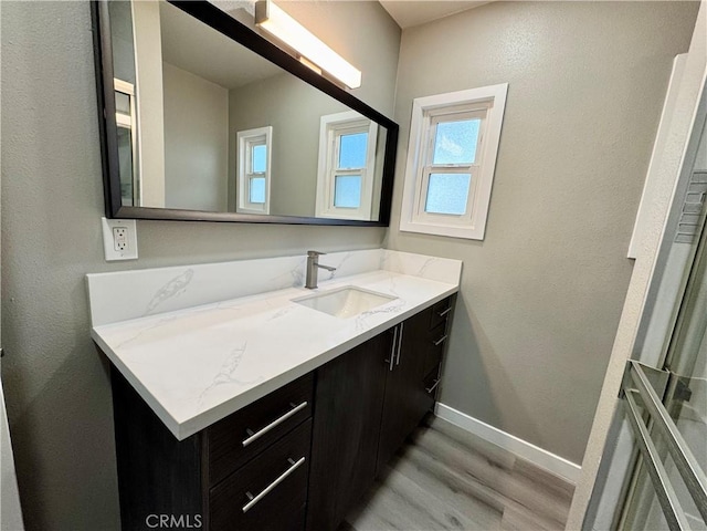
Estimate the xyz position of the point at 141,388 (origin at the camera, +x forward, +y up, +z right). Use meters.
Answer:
(0.63, -0.27, -0.46)

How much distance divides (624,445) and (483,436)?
42.4 inches

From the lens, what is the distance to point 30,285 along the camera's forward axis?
76 centimetres

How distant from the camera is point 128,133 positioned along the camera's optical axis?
86cm

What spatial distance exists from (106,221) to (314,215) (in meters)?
0.89

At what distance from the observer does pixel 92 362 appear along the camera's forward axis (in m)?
0.90

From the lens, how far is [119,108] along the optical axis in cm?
83

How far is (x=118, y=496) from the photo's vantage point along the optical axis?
1.01m

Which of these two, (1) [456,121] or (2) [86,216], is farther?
(1) [456,121]

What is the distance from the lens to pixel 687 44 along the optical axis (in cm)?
122

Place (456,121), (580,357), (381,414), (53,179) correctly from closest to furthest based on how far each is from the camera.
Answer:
(53,179), (381,414), (580,357), (456,121)

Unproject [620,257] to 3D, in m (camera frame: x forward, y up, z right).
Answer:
(1.41, 0.04, 1.28)

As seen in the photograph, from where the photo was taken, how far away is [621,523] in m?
0.93

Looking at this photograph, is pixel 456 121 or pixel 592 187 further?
pixel 456 121

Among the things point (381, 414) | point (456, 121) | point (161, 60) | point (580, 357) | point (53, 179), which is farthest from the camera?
point (456, 121)

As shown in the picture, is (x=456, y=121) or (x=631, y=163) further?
(x=456, y=121)

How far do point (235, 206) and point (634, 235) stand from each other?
70.6 inches

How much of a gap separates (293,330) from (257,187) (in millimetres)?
668

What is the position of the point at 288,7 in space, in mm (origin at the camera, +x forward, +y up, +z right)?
(1237, 1088, -272)

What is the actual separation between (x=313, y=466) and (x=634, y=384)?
3.33 feet

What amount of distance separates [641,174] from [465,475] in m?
1.71

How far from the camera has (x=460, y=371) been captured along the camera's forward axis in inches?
75.5

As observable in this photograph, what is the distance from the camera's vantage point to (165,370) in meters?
0.69
